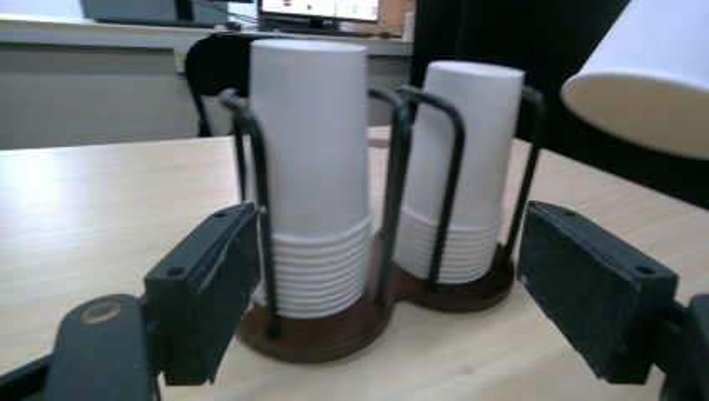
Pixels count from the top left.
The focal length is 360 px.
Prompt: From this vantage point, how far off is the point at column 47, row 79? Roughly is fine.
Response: 121 cm

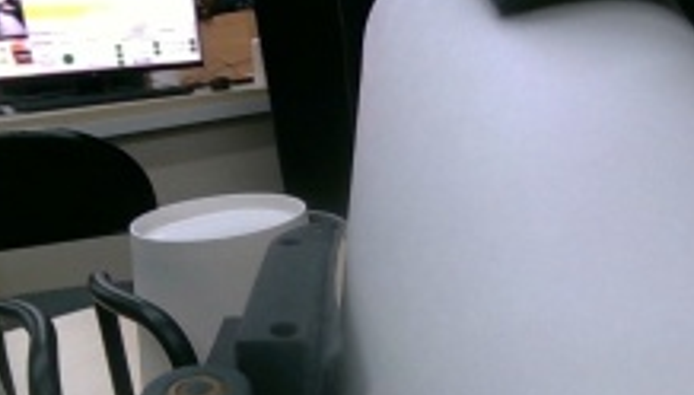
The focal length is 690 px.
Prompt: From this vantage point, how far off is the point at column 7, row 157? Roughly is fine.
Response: 91 cm

